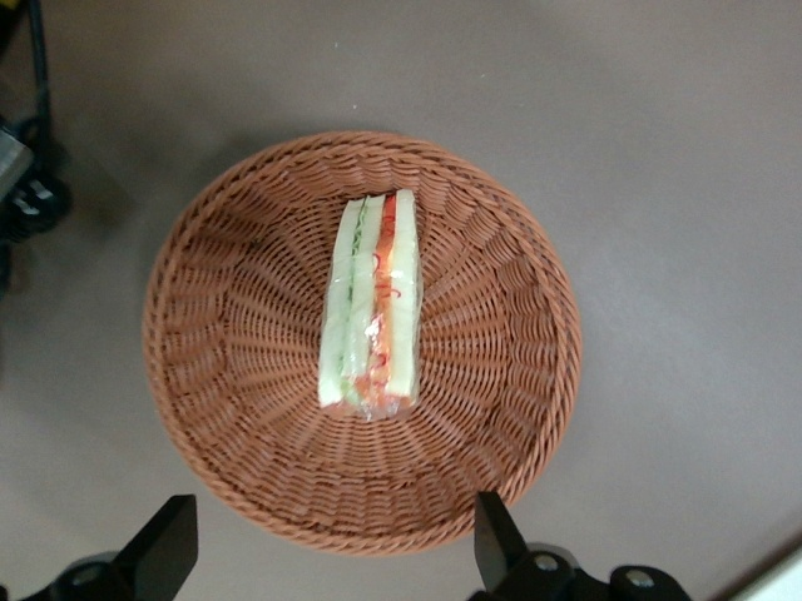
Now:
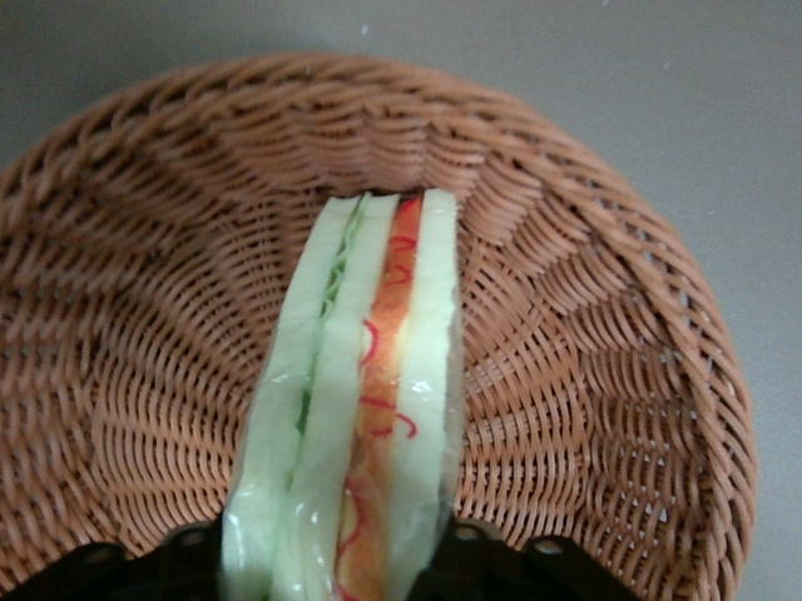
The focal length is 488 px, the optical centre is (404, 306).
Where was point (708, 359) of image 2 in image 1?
[545, 258]
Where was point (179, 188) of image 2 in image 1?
[268, 204]
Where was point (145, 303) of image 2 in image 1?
[251, 270]
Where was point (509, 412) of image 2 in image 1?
[457, 307]
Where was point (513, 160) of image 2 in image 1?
[432, 171]
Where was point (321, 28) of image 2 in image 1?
[331, 107]
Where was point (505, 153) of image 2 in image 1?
[427, 168]
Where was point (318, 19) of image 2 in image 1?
[329, 103]
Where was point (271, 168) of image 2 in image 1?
[314, 188]
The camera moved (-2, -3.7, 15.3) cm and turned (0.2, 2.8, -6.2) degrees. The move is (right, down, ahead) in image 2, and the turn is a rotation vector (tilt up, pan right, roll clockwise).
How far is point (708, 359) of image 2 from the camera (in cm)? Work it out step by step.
In image 1: (545, 258)
Lens distortion: small
Corrected for the turn = (545, 258) rotated by (-0.2, -2.8, 6.2) degrees = (524, 274)
Parallax in x = 524 - 708 = -184 px
Pixels from centre = 524 - 404 = 120 px
Depth = (focal length * move right - pixels from centre * move ahead) / parallax = (488 * (-2) - 120 * 15.3) / (-184) = (-976 - 1836) / (-184) = -2812 / (-184) = 15.3 cm
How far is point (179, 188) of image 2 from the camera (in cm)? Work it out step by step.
In image 1: (268, 204)
Lens distortion: small
Corrected for the turn = (268, 204) rotated by (-0.2, -2.8, 6.2) degrees = (254, 189)
Parallax in x = 254 - 179 = 75 px
Pixels from centre = 254 - 404 = -150 px
Depth = (focal length * move right - pixels from centre * move ahead) / parallax = (488 * (-2) - (-150) * 15.3) / 75 = (-976 - (-2295)) / 75 = 1319 / 75 = 17.6 cm
